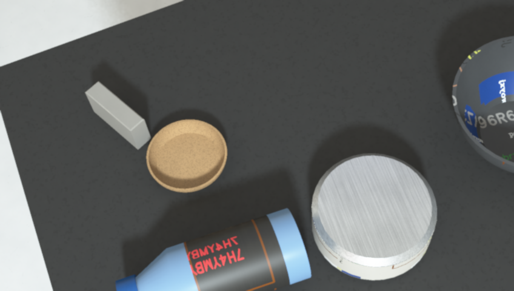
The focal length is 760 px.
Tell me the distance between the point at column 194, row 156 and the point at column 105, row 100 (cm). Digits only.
8.0

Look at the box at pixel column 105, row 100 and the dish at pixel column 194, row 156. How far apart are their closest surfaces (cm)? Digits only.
0.8

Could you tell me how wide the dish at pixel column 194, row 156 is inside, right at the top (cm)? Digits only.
5.8

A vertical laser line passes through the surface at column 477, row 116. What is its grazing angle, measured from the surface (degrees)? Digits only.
40

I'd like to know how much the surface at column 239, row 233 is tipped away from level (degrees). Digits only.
28

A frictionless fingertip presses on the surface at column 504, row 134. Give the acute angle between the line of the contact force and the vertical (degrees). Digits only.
0

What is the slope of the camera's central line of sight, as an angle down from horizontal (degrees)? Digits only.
60

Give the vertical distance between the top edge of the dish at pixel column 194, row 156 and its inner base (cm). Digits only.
1.0

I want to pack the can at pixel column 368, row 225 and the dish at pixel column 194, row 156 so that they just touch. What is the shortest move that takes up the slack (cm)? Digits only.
7.2

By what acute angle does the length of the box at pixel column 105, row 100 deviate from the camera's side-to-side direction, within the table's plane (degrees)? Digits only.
43

